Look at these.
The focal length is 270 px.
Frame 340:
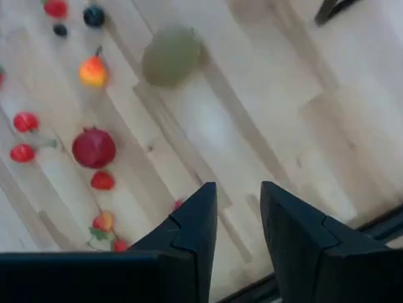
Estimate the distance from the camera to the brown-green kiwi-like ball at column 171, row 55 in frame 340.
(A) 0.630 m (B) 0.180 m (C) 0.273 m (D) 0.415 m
(C) 0.273 m
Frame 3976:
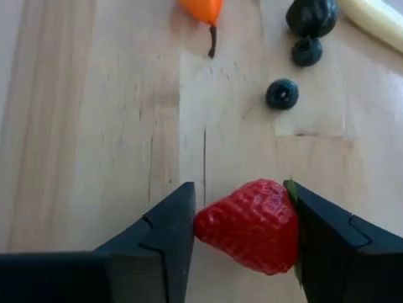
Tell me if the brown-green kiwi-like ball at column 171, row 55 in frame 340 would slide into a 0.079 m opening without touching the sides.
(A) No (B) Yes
(B) Yes
